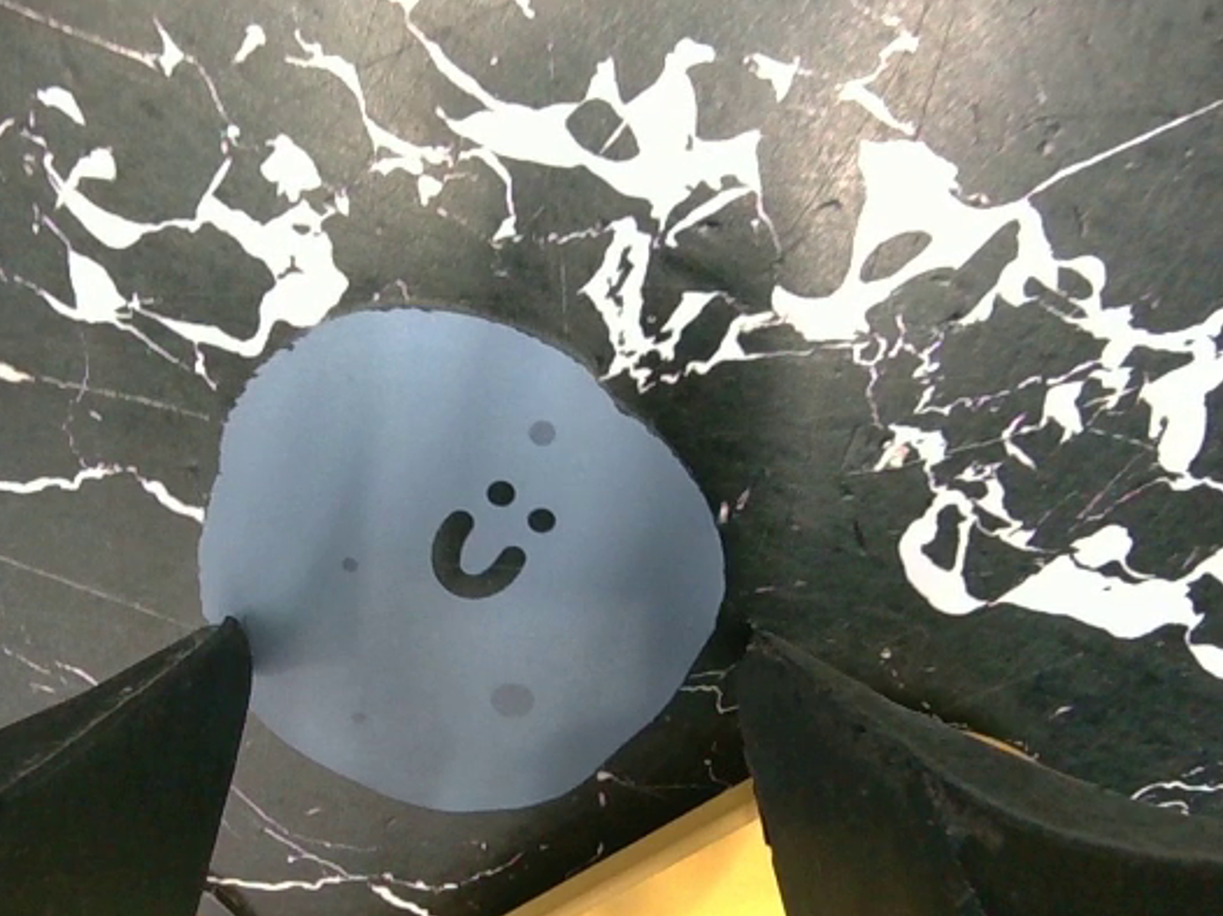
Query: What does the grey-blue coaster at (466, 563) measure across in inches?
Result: About 3.3 inches.
